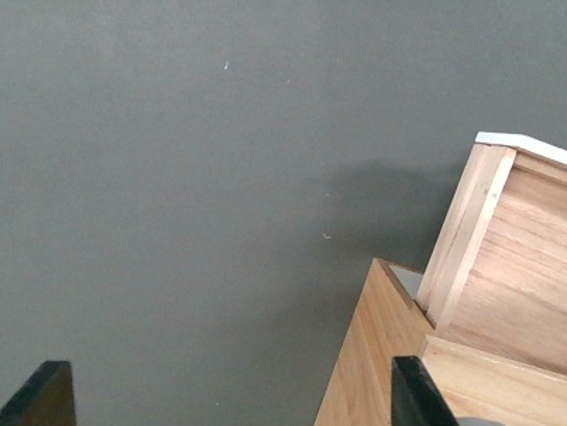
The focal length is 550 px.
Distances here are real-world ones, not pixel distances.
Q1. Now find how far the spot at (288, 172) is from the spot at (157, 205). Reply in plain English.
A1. They're about 5.6 in apart.

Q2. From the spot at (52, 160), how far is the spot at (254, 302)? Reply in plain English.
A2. Looks like 10.3 in.

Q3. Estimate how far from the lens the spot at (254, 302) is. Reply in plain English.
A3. About 23.6 in.

